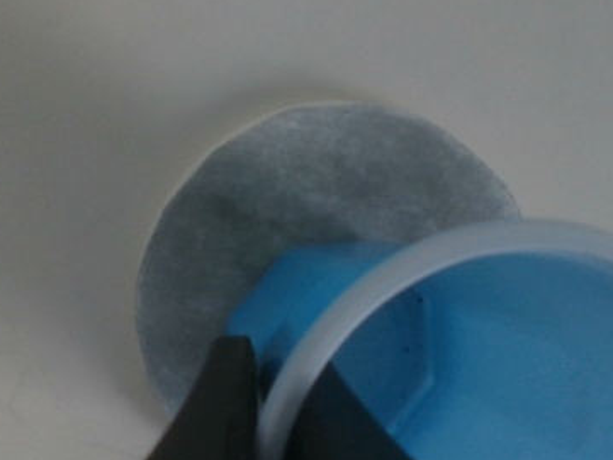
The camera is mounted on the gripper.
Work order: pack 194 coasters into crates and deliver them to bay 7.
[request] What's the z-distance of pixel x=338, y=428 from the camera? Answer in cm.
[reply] 8.8 cm
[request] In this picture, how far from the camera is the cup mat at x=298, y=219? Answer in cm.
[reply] 15.8 cm
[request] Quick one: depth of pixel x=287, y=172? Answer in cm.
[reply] 15.6 cm
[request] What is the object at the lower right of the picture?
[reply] It is a cup, seen close up and partly cut off by the edge of the picture.
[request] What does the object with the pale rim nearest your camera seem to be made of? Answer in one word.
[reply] Plastic
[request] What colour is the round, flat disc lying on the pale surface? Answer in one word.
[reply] Grey
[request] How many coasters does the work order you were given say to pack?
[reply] The work order says to pack 194 coasters.
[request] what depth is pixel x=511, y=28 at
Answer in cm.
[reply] 16.7 cm
